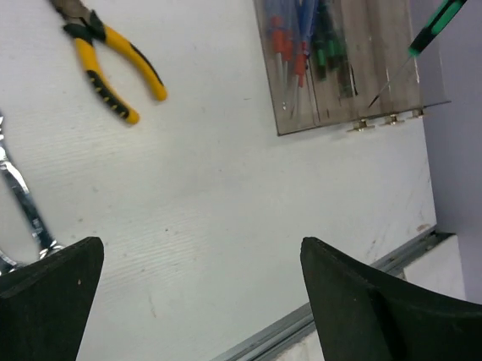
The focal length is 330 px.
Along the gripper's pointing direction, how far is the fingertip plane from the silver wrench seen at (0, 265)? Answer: Approximately 1.7 inches
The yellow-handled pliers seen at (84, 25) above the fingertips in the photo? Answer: Yes
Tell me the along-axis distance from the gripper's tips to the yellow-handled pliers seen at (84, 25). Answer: Approximately 8.5 inches
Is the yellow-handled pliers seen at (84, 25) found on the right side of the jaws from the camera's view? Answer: No
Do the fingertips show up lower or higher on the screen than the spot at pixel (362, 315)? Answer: Higher
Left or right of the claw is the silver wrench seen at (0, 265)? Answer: Left
